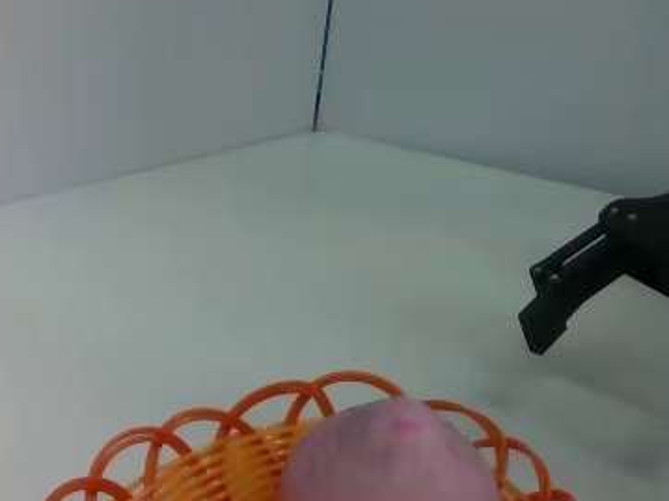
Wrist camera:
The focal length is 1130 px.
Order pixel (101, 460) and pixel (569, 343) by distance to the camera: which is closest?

Pixel (101, 460).

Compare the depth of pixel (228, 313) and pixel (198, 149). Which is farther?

My answer is pixel (198, 149).

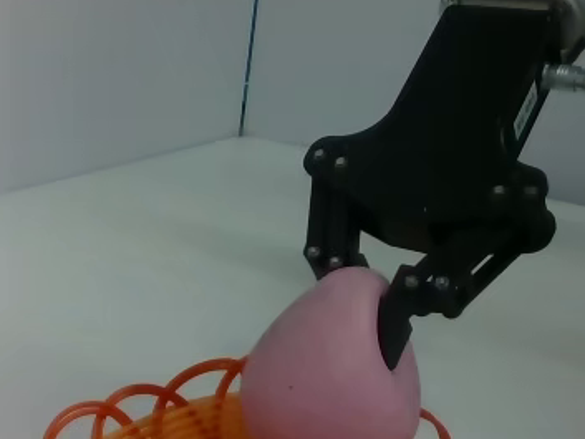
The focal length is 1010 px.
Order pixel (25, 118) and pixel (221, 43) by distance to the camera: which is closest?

Pixel (25, 118).

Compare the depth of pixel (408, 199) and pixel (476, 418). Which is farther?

My answer is pixel (476, 418).

